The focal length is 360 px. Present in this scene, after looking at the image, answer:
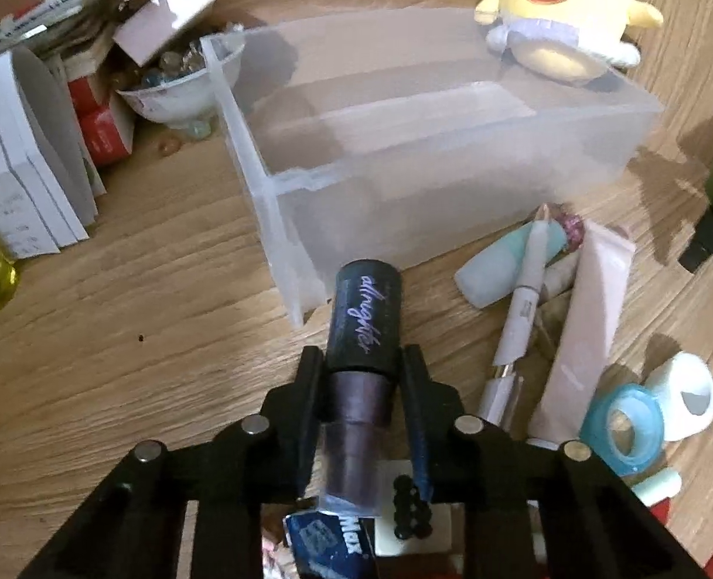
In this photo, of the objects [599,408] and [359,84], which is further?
[359,84]

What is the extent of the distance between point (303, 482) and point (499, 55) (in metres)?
0.347

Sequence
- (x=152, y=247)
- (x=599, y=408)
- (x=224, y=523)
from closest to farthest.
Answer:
(x=224, y=523), (x=599, y=408), (x=152, y=247)

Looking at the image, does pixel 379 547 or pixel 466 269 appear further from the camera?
pixel 466 269

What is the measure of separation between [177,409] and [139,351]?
36mm

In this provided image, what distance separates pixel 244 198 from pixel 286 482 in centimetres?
16.8

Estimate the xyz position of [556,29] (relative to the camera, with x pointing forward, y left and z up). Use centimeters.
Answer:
(22.4, -18.0, 23.1)

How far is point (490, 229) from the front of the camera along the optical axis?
0.178 m

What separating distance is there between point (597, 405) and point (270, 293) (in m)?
0.152

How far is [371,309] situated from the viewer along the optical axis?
4.81 inches

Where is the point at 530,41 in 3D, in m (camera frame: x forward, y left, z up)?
(0.229, -0.150, 0.211)

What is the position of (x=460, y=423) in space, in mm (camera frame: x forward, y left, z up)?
(79, -25, -32)

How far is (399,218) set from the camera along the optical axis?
0.130 metres

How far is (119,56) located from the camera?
7.00 inches

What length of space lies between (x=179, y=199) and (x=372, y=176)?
15.0 cm

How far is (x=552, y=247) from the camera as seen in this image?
0.535ft

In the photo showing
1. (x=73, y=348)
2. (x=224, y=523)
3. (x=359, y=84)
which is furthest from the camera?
(x=359, y=84)

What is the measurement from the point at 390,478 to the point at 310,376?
0.143ft

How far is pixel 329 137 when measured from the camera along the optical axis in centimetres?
22.8

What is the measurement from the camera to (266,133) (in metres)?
0.230

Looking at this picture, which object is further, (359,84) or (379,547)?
(359,84)

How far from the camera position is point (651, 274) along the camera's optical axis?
0.168m

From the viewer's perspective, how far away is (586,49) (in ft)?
0.723
